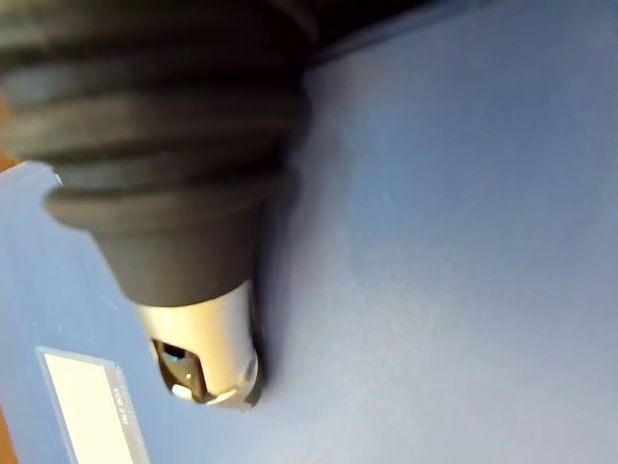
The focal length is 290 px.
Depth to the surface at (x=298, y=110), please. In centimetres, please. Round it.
around 7 centimetres
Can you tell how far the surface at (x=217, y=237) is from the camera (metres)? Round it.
around 0.06 metres
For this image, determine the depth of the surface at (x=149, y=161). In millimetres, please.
around 53 millimetres
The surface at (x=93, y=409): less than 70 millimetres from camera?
no
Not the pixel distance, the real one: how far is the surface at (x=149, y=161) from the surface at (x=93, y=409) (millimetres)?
around 168 millimetres
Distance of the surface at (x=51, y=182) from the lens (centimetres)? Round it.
around 16 centimetres
